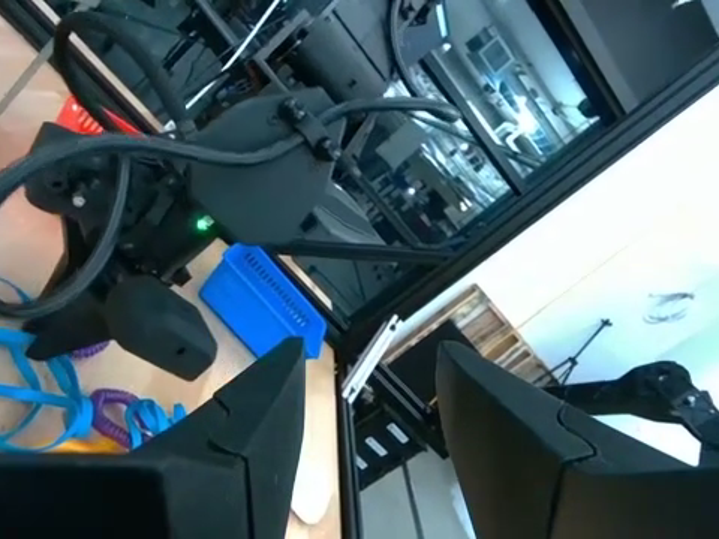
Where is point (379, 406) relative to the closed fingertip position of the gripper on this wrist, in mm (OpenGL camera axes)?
(30, -208, -701)

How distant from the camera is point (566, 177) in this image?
2.367 feet

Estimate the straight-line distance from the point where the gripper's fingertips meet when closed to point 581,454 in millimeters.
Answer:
55

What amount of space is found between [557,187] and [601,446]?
0.720 meters

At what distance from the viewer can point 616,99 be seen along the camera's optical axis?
1.450 m

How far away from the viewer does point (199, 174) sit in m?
0.217

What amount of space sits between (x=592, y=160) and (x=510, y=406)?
2.408ft

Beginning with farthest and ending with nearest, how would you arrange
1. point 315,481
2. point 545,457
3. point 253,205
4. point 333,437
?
point 333,437 > point 315,481 > point 253,205 > point 545,457

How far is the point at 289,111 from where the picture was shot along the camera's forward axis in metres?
0.228

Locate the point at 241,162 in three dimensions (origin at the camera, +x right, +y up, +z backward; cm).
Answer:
(-5.5, 5.0, -22.1)

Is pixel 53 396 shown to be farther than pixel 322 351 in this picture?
No

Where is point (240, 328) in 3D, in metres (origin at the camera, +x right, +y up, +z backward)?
(-0.138, -0.068, -0.550)

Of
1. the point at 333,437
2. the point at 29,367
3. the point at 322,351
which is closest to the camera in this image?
the point at 29,367

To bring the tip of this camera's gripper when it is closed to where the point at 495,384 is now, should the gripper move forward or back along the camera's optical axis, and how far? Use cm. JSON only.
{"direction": "back", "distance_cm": 2.6}

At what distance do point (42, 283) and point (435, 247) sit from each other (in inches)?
20.64

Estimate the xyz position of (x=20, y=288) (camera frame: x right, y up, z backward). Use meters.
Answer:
(-0.251, -0.014, -0.337)

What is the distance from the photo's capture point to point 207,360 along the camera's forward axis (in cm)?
27.1

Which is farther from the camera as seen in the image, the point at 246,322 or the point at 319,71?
the point at 246,322

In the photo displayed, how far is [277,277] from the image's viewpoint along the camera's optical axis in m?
0.616

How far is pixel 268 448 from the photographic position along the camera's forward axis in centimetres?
6.7

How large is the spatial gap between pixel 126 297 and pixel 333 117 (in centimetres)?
14.3

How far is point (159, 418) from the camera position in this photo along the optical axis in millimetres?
331

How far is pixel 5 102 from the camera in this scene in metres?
0.449

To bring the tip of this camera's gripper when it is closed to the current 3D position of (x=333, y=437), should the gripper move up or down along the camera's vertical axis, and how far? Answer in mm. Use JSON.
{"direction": "down", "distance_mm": 187}

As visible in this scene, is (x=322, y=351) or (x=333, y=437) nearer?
(x=333, y=437)

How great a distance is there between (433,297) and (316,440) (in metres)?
0.300

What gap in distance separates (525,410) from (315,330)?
55.4cm
